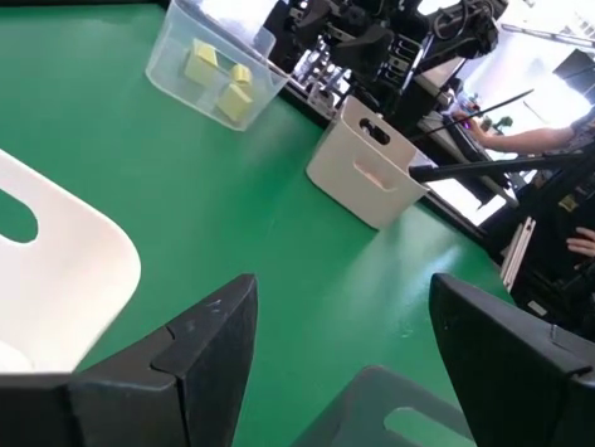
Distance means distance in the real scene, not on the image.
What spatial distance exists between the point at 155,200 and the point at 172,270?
6.6 cm

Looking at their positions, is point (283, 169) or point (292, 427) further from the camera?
point (283, 169)

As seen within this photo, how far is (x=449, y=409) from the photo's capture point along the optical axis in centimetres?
19.8

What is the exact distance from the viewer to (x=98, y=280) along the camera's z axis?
0.145 m

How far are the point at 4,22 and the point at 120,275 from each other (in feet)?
1.113

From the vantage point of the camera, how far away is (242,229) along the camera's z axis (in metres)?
0.344

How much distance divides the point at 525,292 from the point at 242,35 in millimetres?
717

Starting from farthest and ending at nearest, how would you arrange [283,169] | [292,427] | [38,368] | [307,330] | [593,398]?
[283,169] → [307,330] → [292,427] → [38,368] → [593,398]

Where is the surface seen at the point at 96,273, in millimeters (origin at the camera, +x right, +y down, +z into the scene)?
(-72, 18, 146)

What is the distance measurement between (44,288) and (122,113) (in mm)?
240

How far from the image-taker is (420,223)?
659 millimetres

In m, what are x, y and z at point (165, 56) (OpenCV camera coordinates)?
(-0.131, -0.167, 0.408)

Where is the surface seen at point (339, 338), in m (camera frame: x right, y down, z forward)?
(0.033, 0.090, 0.319)

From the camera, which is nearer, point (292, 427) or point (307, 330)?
point (292, 427)

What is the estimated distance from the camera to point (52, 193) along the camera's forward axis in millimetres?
139

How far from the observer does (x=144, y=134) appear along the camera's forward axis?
0.359 metres

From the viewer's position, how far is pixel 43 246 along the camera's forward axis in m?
0.151

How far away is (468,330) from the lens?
0.276 feet

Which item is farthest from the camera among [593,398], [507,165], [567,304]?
[567,304]

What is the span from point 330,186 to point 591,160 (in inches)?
19.11

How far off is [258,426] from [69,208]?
150mm

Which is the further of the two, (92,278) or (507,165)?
(507,165)

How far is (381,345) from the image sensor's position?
1.139 ft
